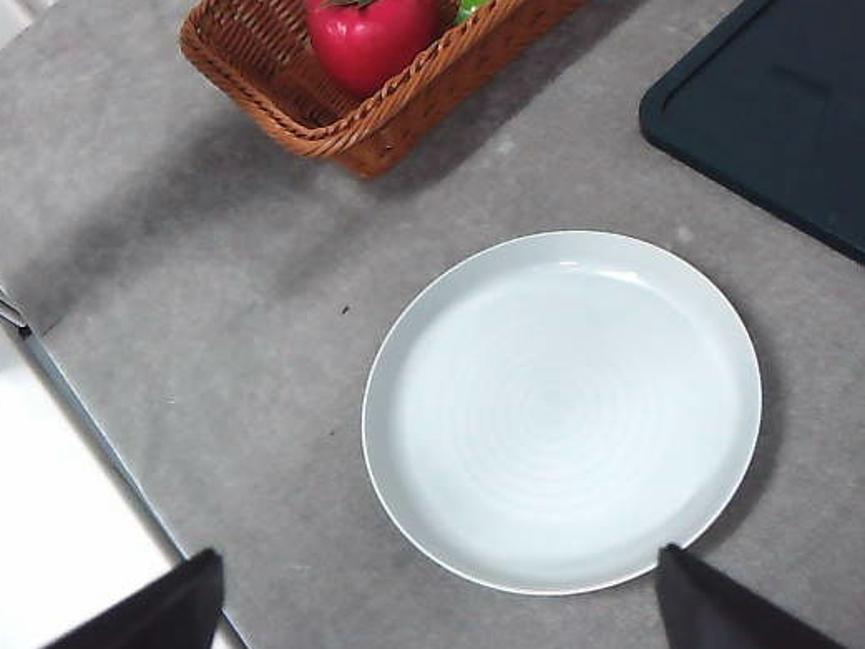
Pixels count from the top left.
end effector proximity winner the brown wicker basket at pixel (379, 120) vs the glossy red tomato at pixel (372, 35):
The brown wicker basket
gripper-frame offset to the dark flat tray at pixel (825, 120):
19.6 centimetres to the right, 6.2 centimetres up and 30.3 centimetres forward
